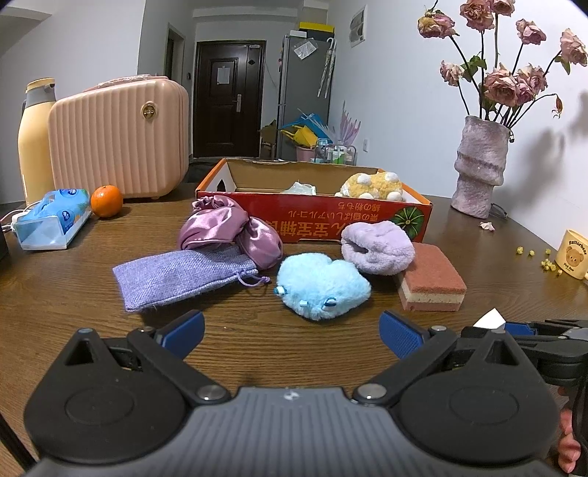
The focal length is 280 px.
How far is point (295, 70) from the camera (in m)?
2.534
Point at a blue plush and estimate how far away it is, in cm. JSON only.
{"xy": [319, 287], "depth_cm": 23.3}
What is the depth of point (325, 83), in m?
2.641
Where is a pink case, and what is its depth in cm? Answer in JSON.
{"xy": [121, 133], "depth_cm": 40.3}
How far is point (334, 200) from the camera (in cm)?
34.2
